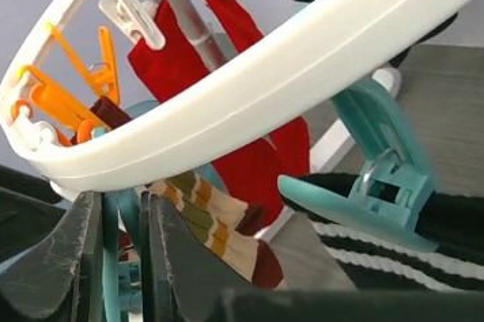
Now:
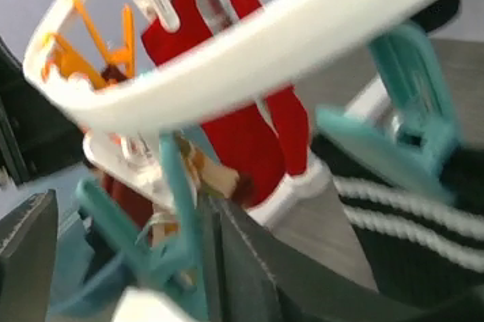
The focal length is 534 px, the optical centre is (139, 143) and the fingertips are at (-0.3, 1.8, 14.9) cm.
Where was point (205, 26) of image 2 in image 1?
[190, 45]
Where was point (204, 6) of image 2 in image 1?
[187, 25]
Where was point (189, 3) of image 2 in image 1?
[171, 23]
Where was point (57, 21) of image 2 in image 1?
[33, 52]
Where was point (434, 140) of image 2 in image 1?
[407, 191]
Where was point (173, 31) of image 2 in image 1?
[159, 49]
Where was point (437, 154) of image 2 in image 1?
[410, 204]
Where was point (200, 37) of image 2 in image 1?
[184, 61]
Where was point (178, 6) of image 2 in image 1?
[161, 25]
